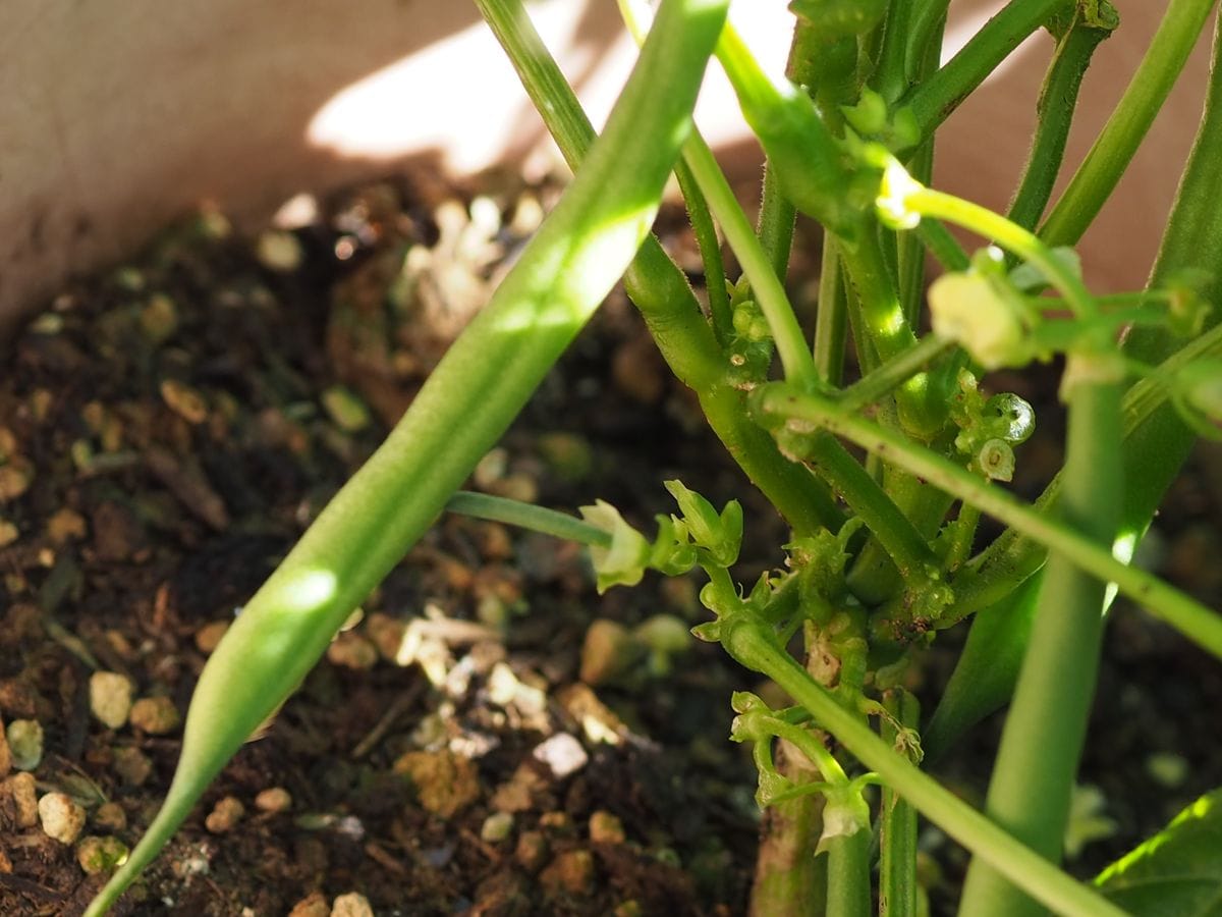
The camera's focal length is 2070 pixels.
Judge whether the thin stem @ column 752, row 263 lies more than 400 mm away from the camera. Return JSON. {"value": false}
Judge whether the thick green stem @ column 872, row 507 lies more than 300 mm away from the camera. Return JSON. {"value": false}
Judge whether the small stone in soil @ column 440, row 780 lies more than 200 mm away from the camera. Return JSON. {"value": true}
